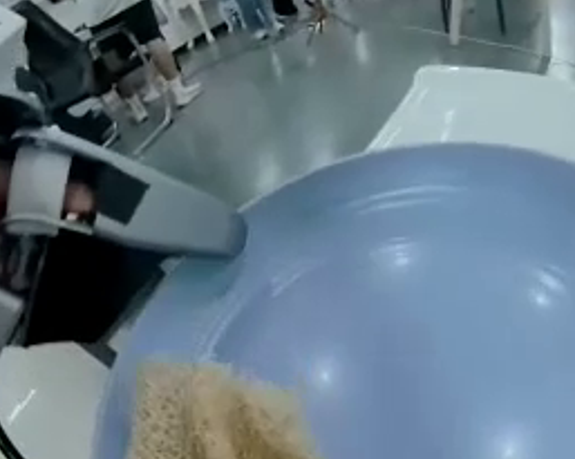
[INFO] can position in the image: No can visible.
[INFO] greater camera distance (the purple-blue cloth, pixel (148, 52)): No purple-blue cloth visible.
